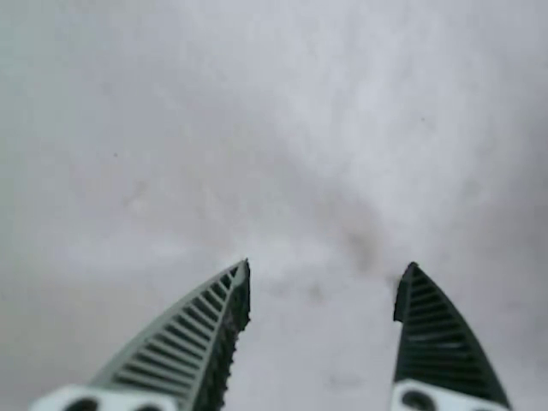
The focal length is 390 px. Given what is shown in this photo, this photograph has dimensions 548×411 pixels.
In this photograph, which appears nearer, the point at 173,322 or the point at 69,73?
the point at 173,322

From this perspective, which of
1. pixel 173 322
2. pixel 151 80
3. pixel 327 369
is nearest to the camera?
pixel 173 322

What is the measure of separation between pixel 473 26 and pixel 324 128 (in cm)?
5.0

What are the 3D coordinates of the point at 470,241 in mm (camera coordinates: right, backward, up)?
(64, -126, -11)

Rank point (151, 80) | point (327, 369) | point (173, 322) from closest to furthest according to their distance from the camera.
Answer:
point (173, 322) → point (151, 80) → point (327, 369)

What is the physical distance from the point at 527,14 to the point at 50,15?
13.8 centimetres

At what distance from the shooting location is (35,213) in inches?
5.04

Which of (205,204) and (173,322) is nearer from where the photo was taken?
(173,322)

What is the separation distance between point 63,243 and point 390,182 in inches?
4.31

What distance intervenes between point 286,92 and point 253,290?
0.066 meters

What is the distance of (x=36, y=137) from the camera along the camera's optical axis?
0.400ft

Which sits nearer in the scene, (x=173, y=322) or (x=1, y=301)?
(x=173, y=322)

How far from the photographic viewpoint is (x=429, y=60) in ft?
0.371

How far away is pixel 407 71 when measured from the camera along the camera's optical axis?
0.114 m

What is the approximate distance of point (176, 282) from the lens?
0.434ft

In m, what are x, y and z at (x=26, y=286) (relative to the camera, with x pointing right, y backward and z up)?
(-0.086, -0.135, -0.028)

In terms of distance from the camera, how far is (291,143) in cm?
12.0

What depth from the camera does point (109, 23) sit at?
0.371ft

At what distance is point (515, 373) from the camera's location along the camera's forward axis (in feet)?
0.448

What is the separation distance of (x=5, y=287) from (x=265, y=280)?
91mm

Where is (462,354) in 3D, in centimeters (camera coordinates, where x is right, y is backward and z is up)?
(4.1, -8.5, -3.3)

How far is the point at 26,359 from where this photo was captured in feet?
0.464

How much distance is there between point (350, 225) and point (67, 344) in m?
0.109
